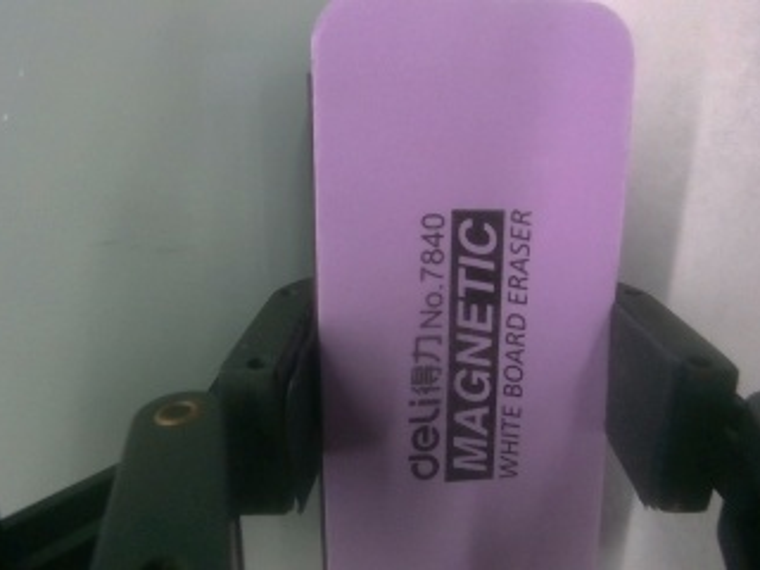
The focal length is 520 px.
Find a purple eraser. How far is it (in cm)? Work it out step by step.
Pixel: (471, 89)
Endpoints: (319, 284), (613, 284)
Size in pixels = 613 - 319 = 294 px
Actual size: about 4.5 cm
Distance = focal length * actual size / size in pixels = 520 * 4.5 / 294 = 8.0 cm
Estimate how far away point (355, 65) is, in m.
0.07
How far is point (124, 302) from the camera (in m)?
0.14
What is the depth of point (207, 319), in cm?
13.9
